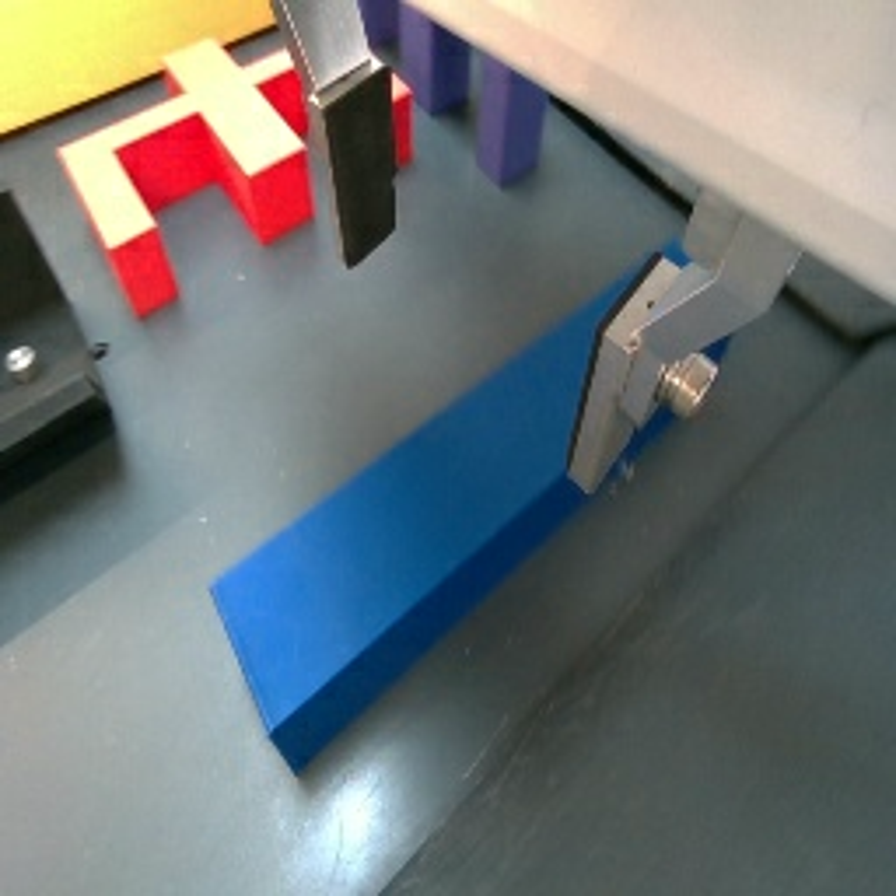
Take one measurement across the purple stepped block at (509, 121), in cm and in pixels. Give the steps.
Actual size ≈ 3.2 cm
Edge pixels: (482, 119), (541, 125)
Size in the image = √((541 - 482)² + (125 - 119)²) = 59 px
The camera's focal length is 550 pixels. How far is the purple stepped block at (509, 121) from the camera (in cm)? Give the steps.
Distance = focal length · actual size / size in the image = 550 · 3.2 / 59 = 29.8 cm
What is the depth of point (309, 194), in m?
0.272
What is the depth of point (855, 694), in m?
0.125
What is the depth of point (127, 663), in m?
0.178
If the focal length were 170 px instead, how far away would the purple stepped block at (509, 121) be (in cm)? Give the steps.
Distance = focal length · actual size / size in the image = 170 · 3.2 / 59 = 9.2 cm
